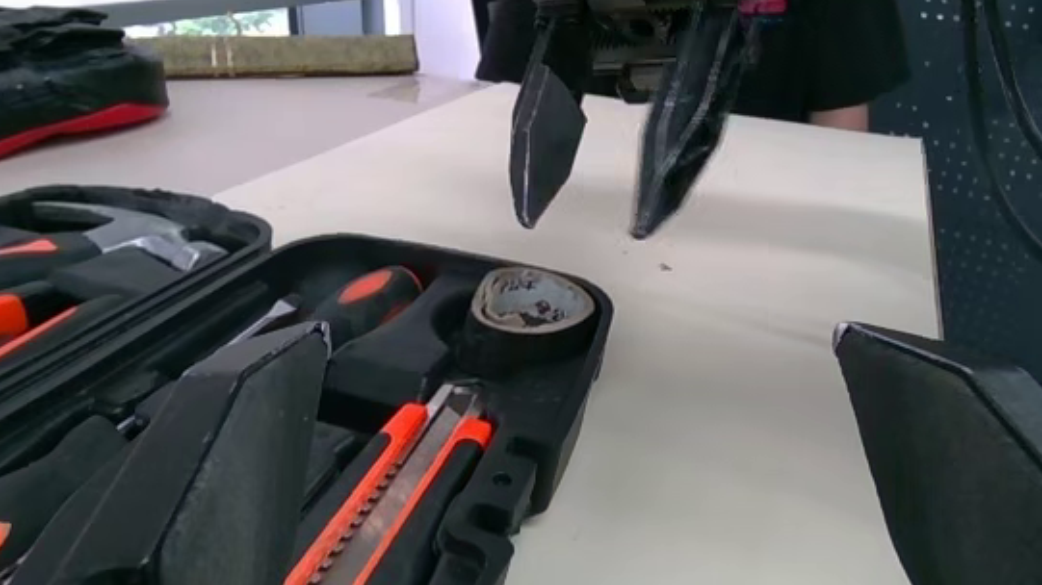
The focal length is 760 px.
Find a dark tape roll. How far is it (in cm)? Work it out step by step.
Position in the image: (528, 318)
Opposite edges: (469, 315), (590, 336)
Size in the image = sqrt((590 - 469)^2 + (336 - 315)^2) = 123 px
Actual size ≈ 4.2 cm
Distance = focal length * actual size / size in the image = 760 * 4.2 / 123 = 26.0 cm
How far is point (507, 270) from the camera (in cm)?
28.4
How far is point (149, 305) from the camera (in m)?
0.249
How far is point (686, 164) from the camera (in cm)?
21.4
